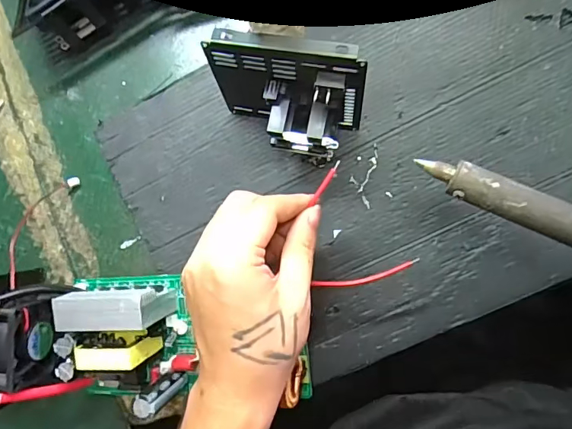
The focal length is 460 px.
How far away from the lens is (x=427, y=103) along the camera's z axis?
337mm

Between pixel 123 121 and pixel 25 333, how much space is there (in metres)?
0.173

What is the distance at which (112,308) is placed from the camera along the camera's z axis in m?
0.308

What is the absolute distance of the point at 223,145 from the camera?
358 mm

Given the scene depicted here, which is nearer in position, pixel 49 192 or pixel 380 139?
pixel 380 139

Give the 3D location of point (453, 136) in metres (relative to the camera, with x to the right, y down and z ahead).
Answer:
(0.120, -0.056, 0.334)

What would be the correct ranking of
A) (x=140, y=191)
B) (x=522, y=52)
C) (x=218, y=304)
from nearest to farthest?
1. (x=218, y=304)
2. (x=522, y=52)
3. (x=140, y=191)

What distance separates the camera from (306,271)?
0.277 m

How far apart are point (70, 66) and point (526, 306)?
47.5cm

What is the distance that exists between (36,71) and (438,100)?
1.054 feet

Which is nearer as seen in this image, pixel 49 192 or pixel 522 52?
pixel 522 52

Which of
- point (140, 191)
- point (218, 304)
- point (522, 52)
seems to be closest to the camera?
point (218, 304)

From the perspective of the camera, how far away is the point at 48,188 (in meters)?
0.382

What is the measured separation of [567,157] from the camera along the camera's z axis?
324mm

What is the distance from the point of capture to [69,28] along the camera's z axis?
359 millimetres

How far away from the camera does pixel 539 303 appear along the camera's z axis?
46.6 centimetres

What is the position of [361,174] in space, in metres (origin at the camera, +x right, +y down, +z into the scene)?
(0.056, -0.030, 0.344)

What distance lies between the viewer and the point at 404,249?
340mm

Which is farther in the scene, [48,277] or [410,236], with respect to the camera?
[48,277]

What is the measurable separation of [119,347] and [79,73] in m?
0.220

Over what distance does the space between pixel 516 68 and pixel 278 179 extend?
0.607ft

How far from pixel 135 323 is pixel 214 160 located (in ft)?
0.439

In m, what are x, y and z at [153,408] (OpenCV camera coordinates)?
(-0.089, 0.130, 0.309)
